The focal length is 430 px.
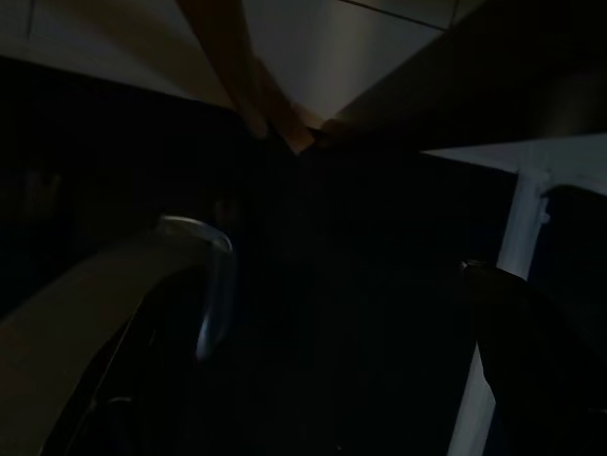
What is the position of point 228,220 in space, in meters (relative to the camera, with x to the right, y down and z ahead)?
(-0.108, -0.012, 0.616)

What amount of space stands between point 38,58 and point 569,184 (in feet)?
2.682

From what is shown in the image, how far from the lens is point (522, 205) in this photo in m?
0.666

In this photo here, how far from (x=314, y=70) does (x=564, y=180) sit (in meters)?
0.430

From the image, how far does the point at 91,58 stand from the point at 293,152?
31.5cm

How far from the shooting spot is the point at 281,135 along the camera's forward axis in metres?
0.616

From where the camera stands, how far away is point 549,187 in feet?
2.195

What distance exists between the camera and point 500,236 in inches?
26.21

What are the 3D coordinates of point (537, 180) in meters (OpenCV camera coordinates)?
(0.368, -0.075, 0.666)

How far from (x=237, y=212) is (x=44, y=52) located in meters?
0.350

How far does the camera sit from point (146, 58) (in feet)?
1.947

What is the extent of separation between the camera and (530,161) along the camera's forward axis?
2.173 ft

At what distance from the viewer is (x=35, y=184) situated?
58.8 cm

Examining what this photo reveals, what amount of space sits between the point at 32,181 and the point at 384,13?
0.566 metres

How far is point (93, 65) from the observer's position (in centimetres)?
59.0

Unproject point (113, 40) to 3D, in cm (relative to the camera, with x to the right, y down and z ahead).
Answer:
(-27.0, -26.6, 58.9)

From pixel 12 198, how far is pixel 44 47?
0.712 feet

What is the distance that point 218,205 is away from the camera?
24.15 inches
